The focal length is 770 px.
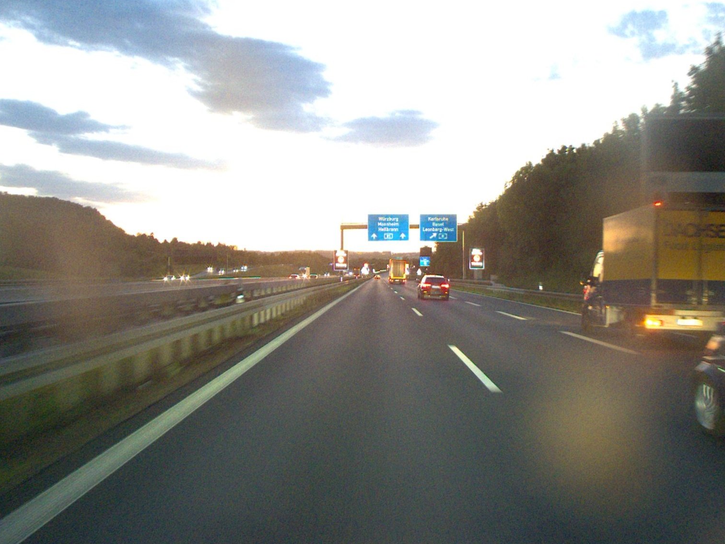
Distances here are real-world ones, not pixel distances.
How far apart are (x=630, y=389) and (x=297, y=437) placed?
5.23m

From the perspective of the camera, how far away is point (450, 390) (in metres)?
10.0

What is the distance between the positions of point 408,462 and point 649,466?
1922 millimetres

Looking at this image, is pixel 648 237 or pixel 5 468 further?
pixel 648 237

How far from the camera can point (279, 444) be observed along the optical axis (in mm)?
6865

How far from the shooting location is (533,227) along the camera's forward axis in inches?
2723

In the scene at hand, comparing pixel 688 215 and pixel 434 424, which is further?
pixel 688 215

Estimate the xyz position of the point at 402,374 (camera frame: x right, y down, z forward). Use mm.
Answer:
(597, 1458, 11494)

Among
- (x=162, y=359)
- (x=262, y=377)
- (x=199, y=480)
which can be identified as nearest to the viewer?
(x=199, y=480)

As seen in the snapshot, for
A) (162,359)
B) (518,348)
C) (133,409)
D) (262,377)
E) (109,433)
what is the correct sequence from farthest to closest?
1. (518,348)
2. (162,359)
3. (262,377)
4. (133,409)
5. (109,433)

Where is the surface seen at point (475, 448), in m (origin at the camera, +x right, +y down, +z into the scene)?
(0.97, 1.45, 6.64)

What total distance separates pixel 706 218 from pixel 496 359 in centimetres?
542

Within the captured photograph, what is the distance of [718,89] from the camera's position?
36.2 meters

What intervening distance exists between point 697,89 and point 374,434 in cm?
3958

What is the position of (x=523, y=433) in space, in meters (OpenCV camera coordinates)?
(1.56, 1.49, 7.43)

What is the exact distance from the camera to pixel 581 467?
6099 mm

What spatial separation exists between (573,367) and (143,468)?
27.1 feet

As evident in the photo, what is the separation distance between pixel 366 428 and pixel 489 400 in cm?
223

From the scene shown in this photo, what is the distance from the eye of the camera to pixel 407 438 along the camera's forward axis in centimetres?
708

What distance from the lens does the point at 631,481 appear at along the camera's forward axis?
228 inches

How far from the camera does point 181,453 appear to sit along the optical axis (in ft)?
21.2

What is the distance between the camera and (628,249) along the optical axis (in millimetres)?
17856

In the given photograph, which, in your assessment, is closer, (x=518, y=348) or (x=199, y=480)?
(x=199, y=480)
